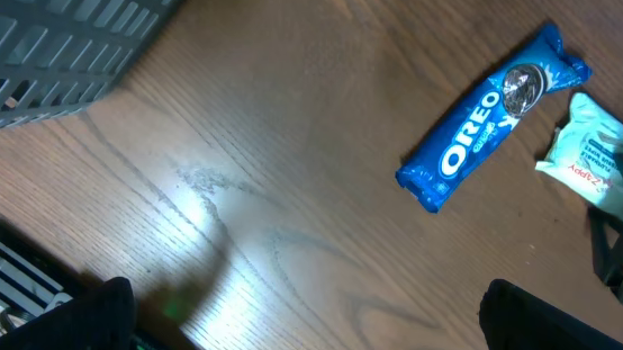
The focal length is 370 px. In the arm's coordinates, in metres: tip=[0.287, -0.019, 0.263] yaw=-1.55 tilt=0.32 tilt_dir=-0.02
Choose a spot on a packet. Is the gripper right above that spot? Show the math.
Packet: pixel (578, 163)
Where the gripper would land: (300, 166)
Gap right in the picture ≈ 0.275 m
Gap up in the picture ≈ 0.007 m
Picture right, in the arm's axes = (cos(yaw), sin(yaw)) = (cos(-1.55), sin(-1.55)) = (0.021, -1.000)
Picture up, in the arm's axes = (-sin(yaw), cos(yaw)) = (1.000, 0.021)
Move = gap right × picture right + gap up × picture up = 0.275 × (0.021, -1.000) + 0.007 × (1.000, 0.021) = (0.013, -0.275) m
Goal = tip + move = (0.287, -0.019) + (0.013, -0.275) = (0.300, -0.294) m
Length of the move = √(0.013² + (-0.275)²) = 0.275 m
Lined up (within 0.02 m)? 0.275 ≥ 0.02, so no
